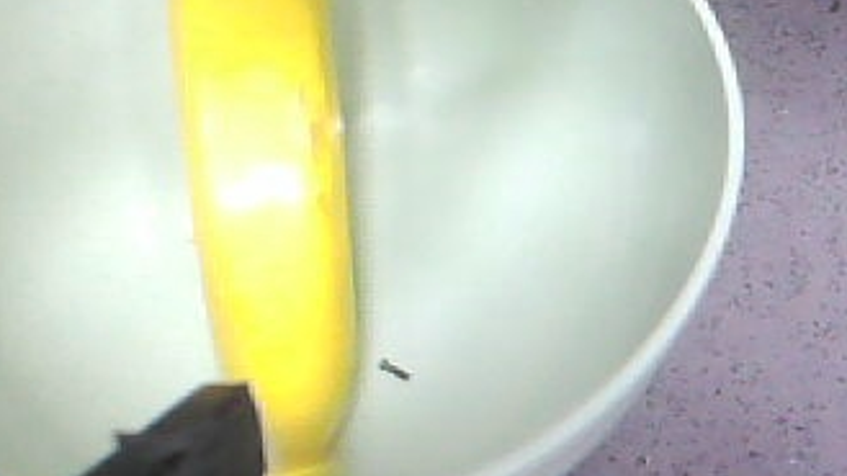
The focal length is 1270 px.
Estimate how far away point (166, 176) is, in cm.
34.7
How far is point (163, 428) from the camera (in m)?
0.10
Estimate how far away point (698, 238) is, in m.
0.27
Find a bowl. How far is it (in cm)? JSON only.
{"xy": [557, 91], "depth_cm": 34.8}
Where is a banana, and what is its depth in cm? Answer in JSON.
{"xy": [266, 150], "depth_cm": 30.5}
